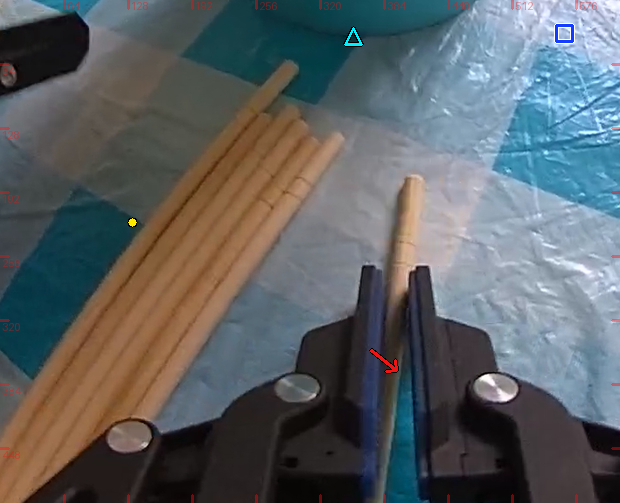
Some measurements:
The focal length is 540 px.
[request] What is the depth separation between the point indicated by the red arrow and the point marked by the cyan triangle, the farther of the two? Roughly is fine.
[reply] about 47 millimeters
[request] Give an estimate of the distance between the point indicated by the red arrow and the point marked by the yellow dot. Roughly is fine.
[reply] about 83 millimeters
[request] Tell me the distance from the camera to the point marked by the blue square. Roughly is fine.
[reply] about 157 millimeters
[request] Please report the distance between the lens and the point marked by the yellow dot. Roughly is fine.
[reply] about 149 millimeters
